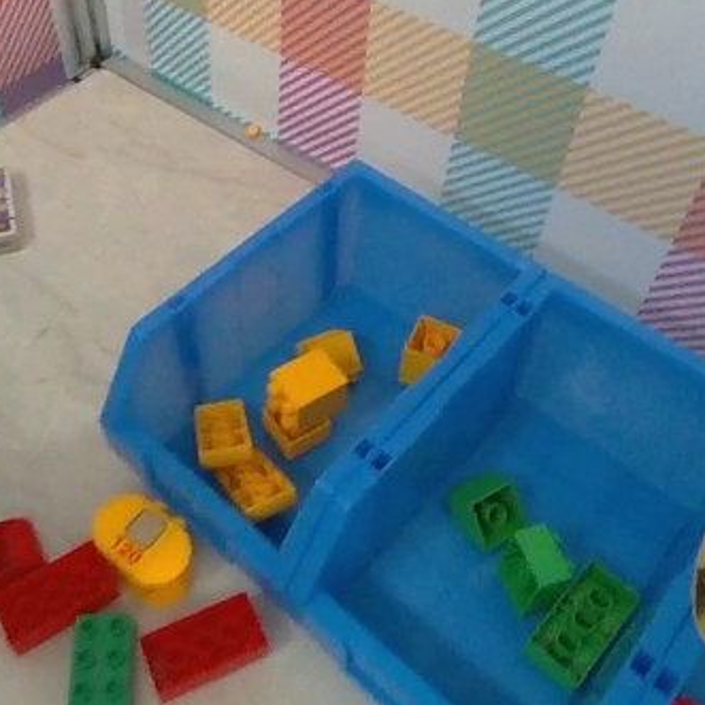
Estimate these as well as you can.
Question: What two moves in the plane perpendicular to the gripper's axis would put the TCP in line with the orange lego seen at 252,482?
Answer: left: 13 mm, down: 277 mm

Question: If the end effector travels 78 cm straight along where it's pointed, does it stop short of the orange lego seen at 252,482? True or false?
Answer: false

